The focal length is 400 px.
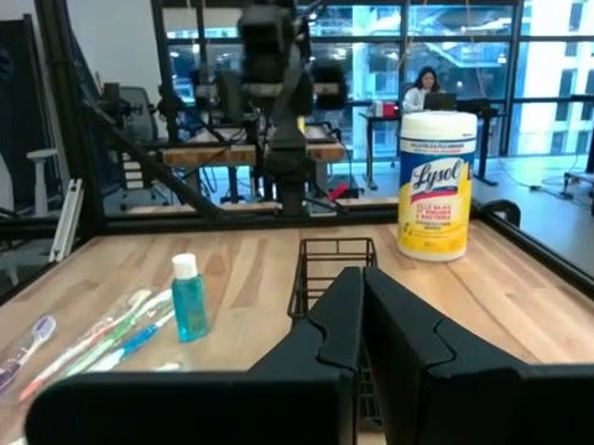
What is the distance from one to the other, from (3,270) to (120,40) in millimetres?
2110

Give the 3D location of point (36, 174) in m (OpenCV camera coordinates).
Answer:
(-1.345, -0.248, 2.198)

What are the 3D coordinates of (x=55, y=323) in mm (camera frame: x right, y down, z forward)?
(-272, 114, 479)

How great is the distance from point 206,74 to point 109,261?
1.101ft

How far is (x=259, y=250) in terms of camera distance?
661mm

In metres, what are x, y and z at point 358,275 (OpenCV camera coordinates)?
(0.015, 0.013, 0.098)

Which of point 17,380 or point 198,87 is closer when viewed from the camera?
point 17,380

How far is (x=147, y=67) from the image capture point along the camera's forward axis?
357.0cm

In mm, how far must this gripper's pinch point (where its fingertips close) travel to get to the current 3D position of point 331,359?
50

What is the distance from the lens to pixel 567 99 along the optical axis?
165.26 inches

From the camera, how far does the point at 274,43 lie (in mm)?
463

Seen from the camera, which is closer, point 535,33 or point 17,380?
point 17,380

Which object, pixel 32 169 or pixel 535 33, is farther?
pixel 535 33

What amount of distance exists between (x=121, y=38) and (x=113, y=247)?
3441 mm

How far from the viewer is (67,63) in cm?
67.1

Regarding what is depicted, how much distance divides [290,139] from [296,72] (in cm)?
25.0

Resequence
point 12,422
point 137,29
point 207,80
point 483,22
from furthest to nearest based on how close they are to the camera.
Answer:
point 483,22 → point 137,29 → point 207,80 → point 12,422

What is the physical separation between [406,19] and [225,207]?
4.131 meters

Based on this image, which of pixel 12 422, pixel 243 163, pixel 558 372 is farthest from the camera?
pixel 243 163

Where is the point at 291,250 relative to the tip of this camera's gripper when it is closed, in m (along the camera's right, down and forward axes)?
(-0.027, 0.027, 0.547)

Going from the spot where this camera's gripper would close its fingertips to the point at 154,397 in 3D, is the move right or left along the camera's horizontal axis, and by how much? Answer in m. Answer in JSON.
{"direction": "left", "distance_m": 0.031}

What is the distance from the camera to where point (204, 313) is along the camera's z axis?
44.4cm

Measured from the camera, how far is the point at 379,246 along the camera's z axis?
64.6 centimetres

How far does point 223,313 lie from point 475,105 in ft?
14.660

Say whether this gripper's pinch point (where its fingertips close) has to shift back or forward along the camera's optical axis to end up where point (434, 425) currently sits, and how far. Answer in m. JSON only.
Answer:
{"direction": "back", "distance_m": 0.050}

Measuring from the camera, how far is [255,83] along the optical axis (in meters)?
0.474

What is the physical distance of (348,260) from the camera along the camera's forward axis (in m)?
0.604
